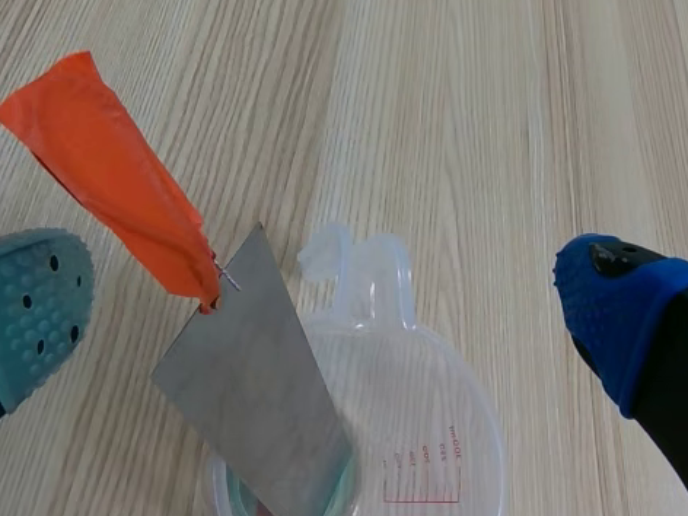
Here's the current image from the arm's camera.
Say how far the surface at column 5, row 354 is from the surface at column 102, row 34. The surface at column 102, row 34 lies at a distance from the surface at column 5, row 354 of about 9.7 in.
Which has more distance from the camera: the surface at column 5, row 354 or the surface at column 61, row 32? As for the surface at column 61, row 32 and the surface at column 5, row 354, the farther away is the surface at column 61, row 32.
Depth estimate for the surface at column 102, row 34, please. The distance from the camera to the surface at column 102, row 34 is 11.4 in.
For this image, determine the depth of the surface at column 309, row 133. The surface at column 309, row 133 has a depth from the camera of 12.3 in.
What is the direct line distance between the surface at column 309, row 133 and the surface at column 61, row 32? Taking depth into account, the surface at column 309, row 133 and the surface at column 61, row 32 are 5.1 in apart.
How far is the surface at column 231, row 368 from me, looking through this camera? The picture puts the surface at column 231, row 368 at a depth of 5.7 in.
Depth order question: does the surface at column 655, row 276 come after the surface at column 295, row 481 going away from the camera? Nope
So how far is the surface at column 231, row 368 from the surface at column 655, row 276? The surface at column 655, row 276 lies at a distance from the surface at column 231, row 368 of about 4.0 in.
